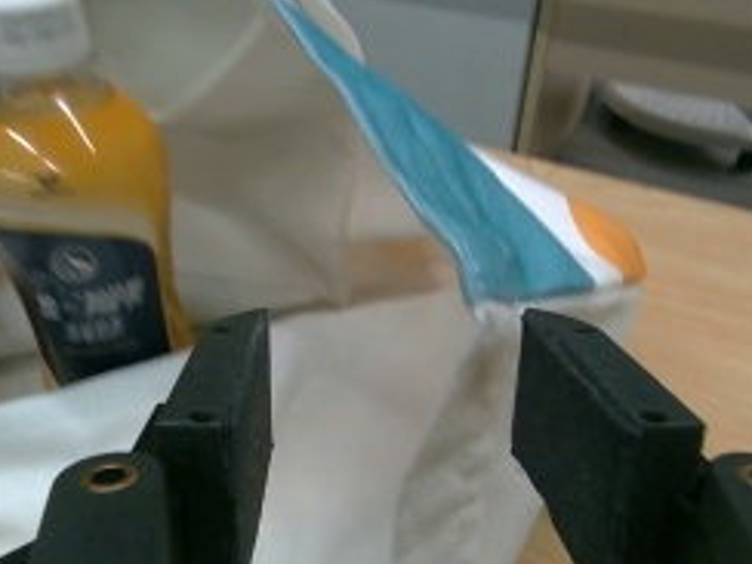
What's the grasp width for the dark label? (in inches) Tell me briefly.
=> 1.7 inches wide.
